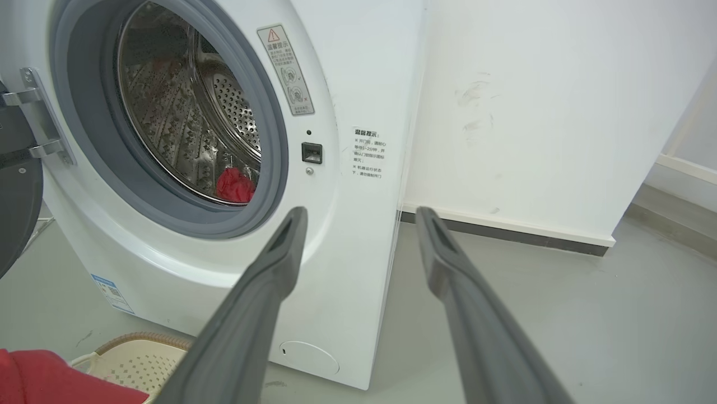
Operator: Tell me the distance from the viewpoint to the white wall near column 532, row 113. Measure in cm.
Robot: About 73.3 cm from the camera.
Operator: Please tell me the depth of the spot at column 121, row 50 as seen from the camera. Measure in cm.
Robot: Looks like 39.4 cm.
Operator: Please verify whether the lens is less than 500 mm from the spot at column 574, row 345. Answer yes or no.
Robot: No
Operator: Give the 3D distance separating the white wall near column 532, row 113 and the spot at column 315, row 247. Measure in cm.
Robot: Roughly 71.7 cm in a straight line.
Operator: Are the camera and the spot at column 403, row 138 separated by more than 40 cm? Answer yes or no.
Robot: No
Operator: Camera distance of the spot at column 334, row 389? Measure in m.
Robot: 0.531 m, roughly.
